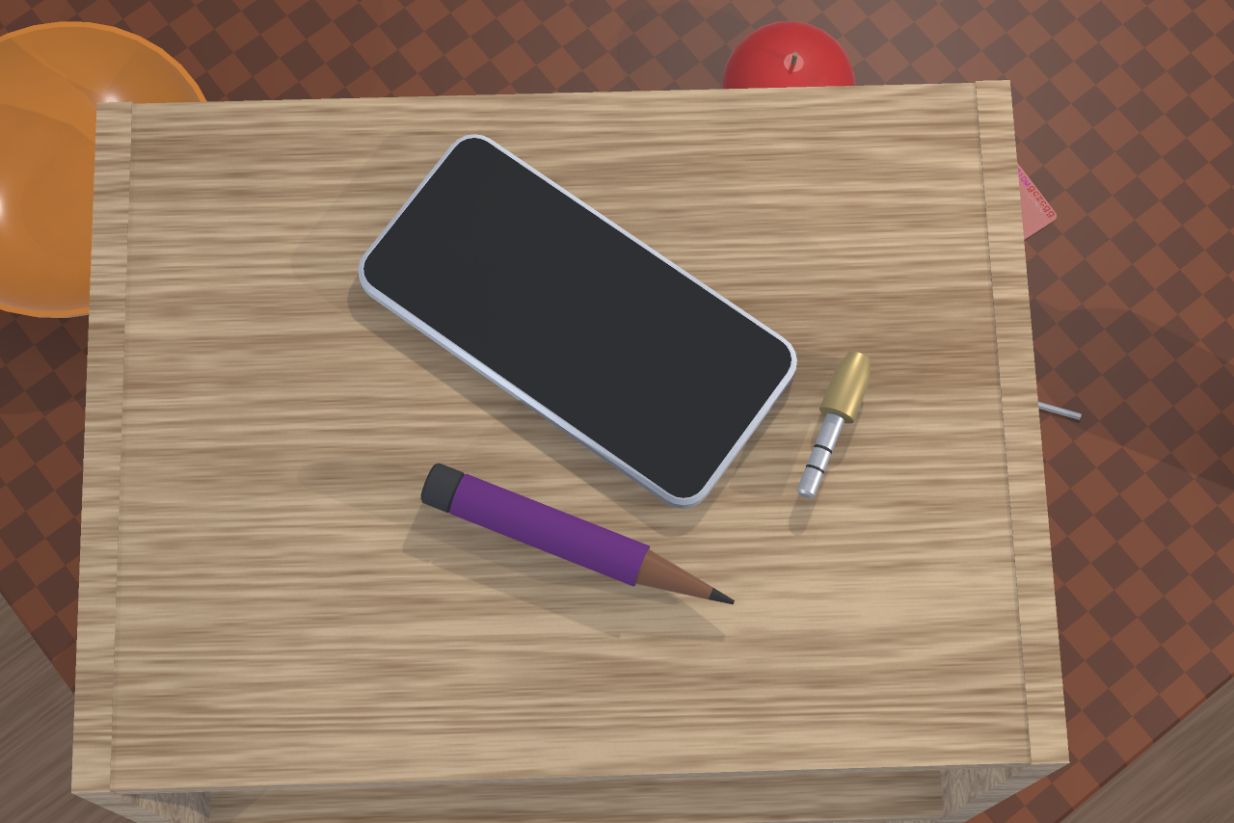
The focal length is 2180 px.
Input: Depth to the plug near (837, 413), please.
(A) 49 centimetres
(B) 33 centimetres
(C) 108 centimetres
(D) 73 centimetres
Output: (D) 73 centimetres
Input: Depth comparison between the phone near (578, 320) and point (113, 85): which is farther?
(A) the phone near (578, 320)
(B) point (113, 85)
Output: (B) point (113, 85)
Input: I want the one farther from the camera, point (1035, 39) or the marker near (558, 533).
(A) the marker near (558, 533)
(B) point (1035, 39)
Output: (B) point (1035, 39)
